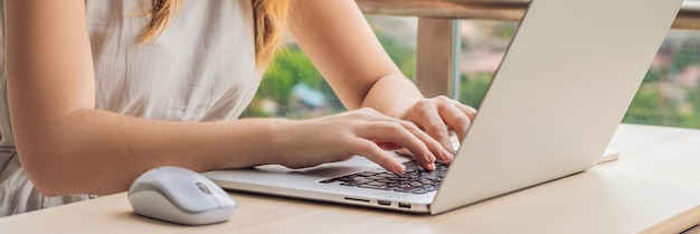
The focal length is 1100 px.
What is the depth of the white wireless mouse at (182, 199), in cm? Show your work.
Edge pixels: (129, 187), (236, 210)
Actual span ≈ 9.5 cm
Span in pixels = √((236 − 129)² + (210 − 187)²) = 109 px
Distance from the camera = focal length × actual span / span in pixels = 1100 × 9.5 / 109 = 95.9 cm
